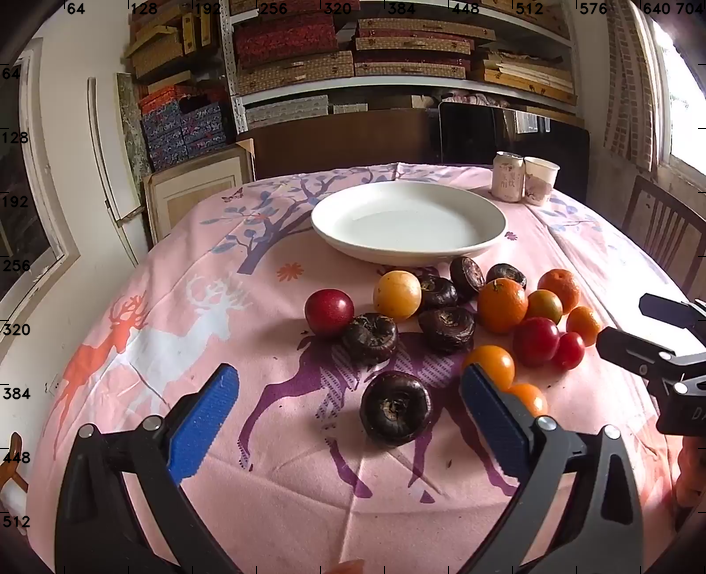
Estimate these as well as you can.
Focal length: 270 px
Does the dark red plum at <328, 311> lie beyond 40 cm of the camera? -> No
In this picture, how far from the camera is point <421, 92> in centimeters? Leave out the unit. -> 104.8
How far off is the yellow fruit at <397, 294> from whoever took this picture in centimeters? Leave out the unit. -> 20.6
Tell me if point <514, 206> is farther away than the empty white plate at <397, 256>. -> Yes
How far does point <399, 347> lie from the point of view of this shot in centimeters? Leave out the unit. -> 20.6
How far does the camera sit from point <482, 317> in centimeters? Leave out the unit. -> 20.1
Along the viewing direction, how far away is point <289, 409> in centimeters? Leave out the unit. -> 17.0
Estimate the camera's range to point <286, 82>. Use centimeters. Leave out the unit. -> 91.7
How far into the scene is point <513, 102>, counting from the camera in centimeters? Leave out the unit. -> 99.3
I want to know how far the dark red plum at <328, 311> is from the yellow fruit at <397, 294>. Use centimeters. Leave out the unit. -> 5.4
